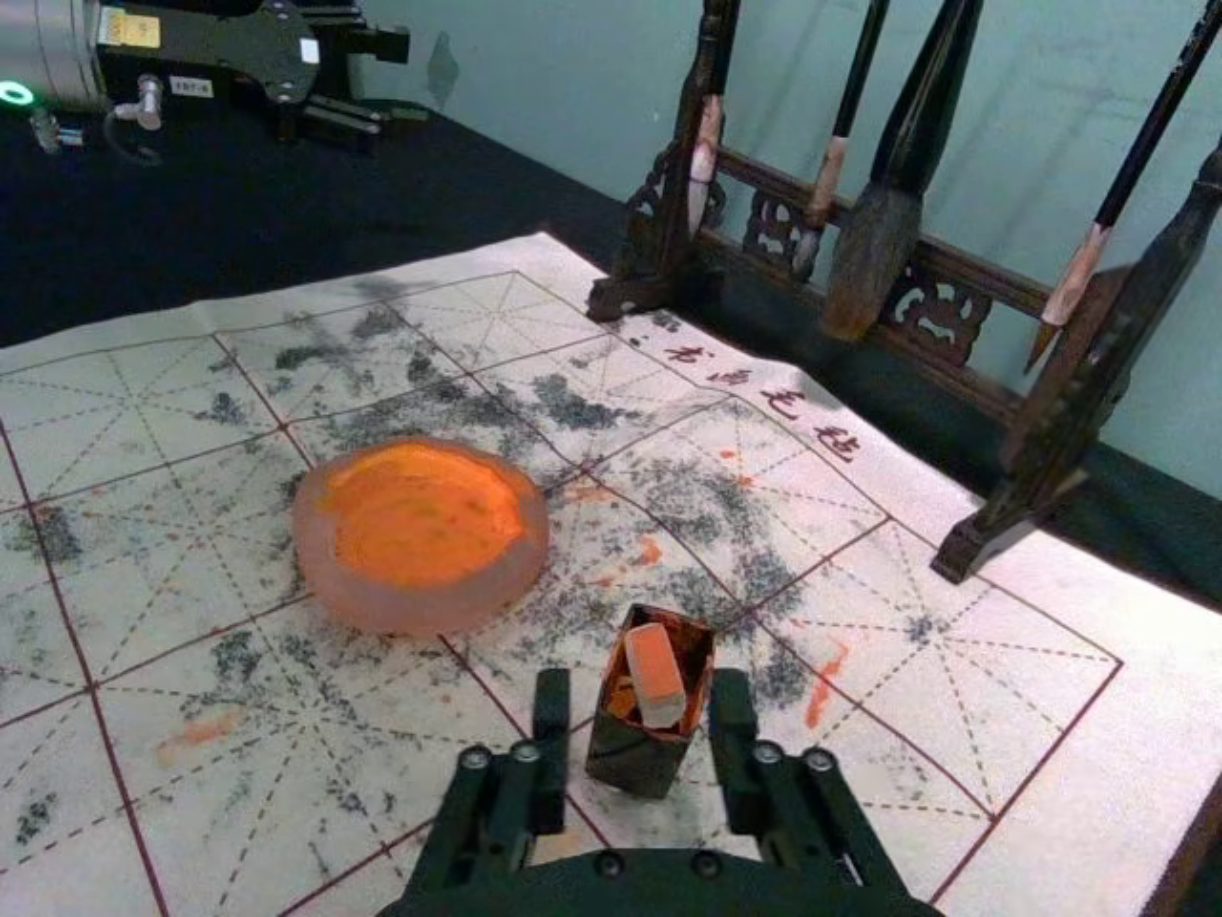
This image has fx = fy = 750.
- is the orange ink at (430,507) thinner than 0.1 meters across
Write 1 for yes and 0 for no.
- 1
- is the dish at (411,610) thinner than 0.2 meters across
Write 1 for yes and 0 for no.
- 1
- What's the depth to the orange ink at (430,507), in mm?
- 292 millimeters.
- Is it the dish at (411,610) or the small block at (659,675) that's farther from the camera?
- The dish.
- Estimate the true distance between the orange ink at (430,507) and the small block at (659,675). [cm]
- 13.4 centimeters.
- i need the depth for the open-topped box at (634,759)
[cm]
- 20.5 centimeters.
